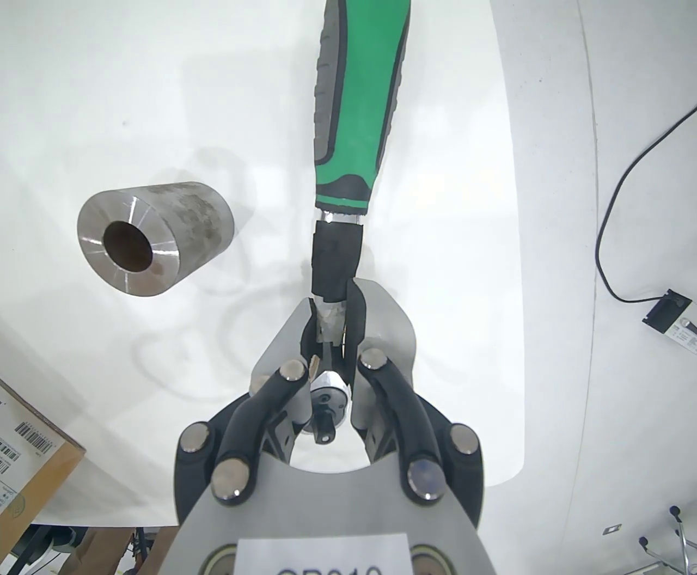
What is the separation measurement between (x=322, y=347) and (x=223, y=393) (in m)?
0.119

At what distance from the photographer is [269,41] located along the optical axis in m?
0.099

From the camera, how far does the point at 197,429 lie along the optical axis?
0.239ft

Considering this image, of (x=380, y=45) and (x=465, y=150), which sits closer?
(x=380, y=45)

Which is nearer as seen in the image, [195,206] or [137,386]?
[195,206]

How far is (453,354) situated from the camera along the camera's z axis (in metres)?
0.168

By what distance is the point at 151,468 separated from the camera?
243 mm

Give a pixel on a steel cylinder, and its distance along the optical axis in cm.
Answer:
(154, 237), 8.7 cm

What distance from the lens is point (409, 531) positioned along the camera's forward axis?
5.1 centimetres

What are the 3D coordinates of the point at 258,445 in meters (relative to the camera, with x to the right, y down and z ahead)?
(-0.020, 0.038, 0.067)

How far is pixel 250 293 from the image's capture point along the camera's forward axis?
0.154m

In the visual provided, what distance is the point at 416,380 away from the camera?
0.179 meters

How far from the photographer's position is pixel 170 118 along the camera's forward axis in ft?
0.372

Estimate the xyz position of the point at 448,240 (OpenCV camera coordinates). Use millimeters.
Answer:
(57, -27, 135)

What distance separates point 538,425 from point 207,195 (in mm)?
1471

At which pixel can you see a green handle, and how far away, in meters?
[359, 109], 0.084 meters

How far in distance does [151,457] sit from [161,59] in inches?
11.69

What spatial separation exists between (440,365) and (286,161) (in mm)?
152

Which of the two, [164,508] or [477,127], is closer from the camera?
[477,127]
